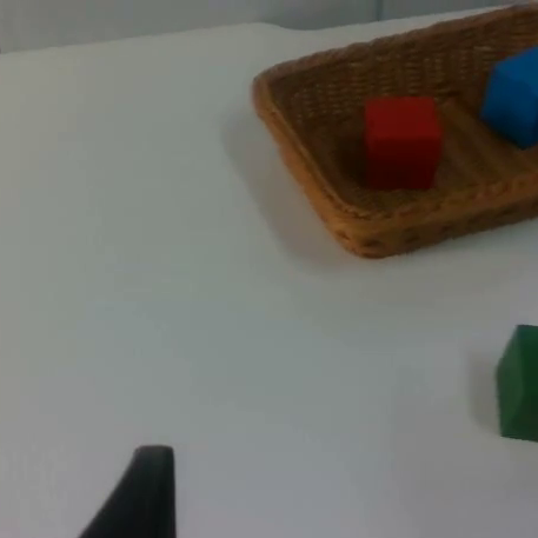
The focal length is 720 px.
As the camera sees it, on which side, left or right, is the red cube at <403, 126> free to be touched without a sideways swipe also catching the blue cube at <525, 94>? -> left
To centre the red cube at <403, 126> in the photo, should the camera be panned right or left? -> right
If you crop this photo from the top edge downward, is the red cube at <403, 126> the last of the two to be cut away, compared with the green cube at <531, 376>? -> no
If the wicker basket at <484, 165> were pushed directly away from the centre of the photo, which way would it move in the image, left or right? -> right
